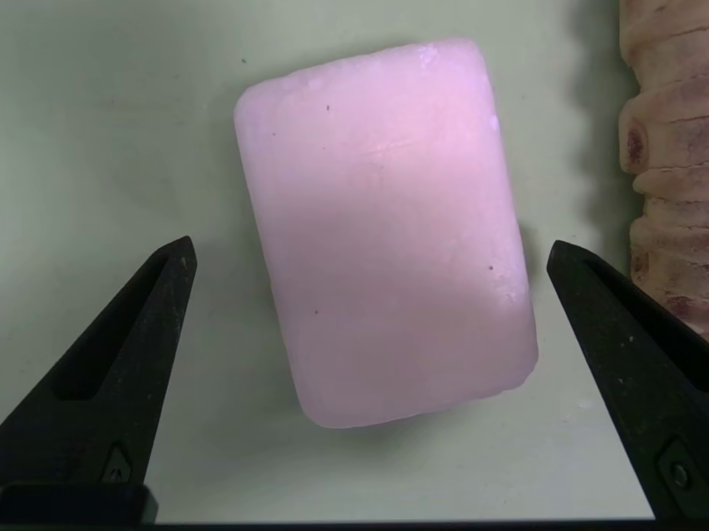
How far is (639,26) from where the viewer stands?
0.121 metres

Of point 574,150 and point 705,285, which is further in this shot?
point 574,150

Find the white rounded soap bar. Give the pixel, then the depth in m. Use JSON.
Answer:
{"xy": [385, 236], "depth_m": 0.108}

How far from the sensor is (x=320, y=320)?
10.9 cm

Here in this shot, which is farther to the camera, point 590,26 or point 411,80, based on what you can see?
point 590,26

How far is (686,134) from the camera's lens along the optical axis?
0.368 ft

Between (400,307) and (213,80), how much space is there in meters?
0.080

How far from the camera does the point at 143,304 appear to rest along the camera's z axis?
0.305ft

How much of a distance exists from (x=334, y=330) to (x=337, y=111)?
0.049m

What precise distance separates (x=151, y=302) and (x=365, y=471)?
0.281 ft

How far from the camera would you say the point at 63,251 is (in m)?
0.132

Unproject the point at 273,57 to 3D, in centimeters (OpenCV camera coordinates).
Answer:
(-2.2, -5.7, 13.0)

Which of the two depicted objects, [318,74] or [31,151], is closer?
[318,74]

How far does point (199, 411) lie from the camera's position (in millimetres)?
138

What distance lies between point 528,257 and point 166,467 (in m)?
0.123

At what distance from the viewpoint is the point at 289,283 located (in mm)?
108

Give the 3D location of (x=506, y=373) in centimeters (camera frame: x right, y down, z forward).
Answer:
(3.6, 2.6, 11.4)

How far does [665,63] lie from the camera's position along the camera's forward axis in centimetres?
11.6
